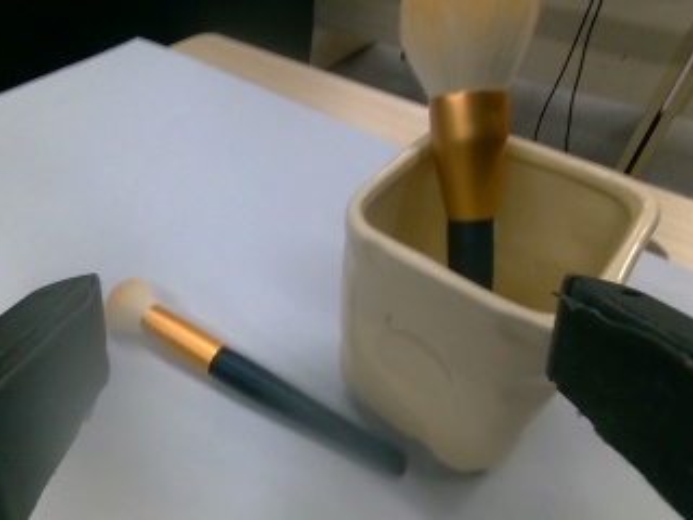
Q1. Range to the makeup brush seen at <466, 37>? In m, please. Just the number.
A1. 0.15

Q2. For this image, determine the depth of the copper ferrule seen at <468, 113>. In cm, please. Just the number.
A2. 16

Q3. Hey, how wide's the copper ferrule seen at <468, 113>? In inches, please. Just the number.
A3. 1

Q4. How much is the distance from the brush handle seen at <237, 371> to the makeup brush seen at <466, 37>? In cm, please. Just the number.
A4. 17

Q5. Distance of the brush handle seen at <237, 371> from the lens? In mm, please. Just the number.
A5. 225

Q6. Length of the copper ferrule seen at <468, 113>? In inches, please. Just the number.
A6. 2

